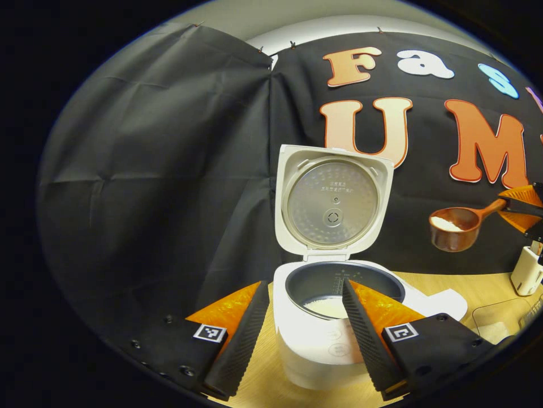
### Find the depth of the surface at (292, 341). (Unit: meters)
0.099 meters

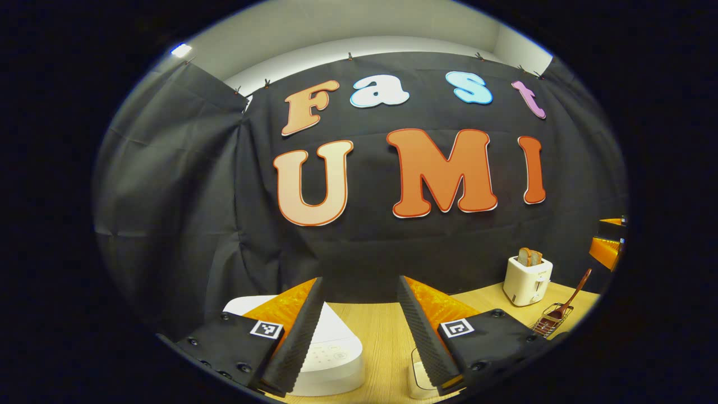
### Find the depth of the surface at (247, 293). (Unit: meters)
0.429 meters

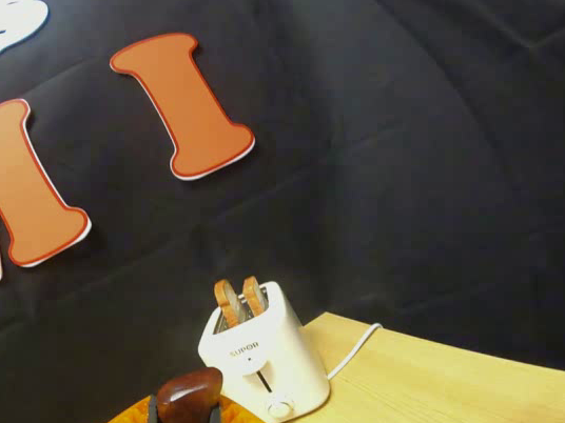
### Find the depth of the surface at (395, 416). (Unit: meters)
0.305 meters

